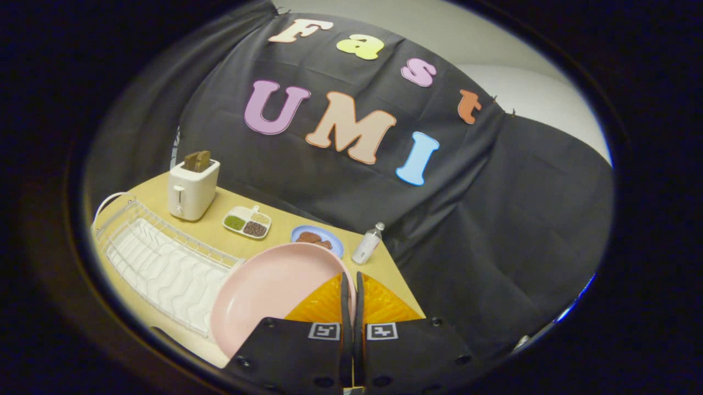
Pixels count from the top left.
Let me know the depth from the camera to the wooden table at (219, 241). It's about 432 mm away.
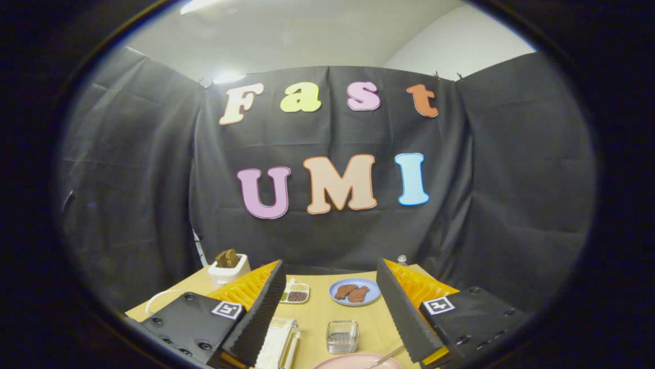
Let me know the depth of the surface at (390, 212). It's about 908 mm away.
